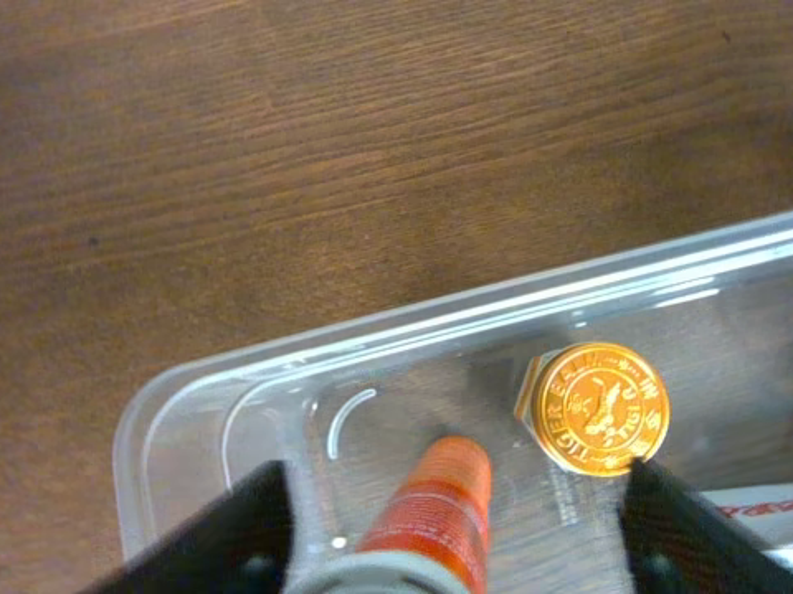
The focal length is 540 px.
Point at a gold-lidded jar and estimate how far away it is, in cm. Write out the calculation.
Pixel: (595, 401)
Edges: (573, 471), (615, 346)
Apparent span = sqrt((615 - 573)**2 + (471 - 346)**2) = 132 px
Physical span ~ 3.8 cm
Depth = focal length * physical span / apparent span = 540 * 3.8 / 132 = 15.5 cm
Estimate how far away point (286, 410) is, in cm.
21.5
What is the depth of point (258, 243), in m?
0.23
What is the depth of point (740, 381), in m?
0.21
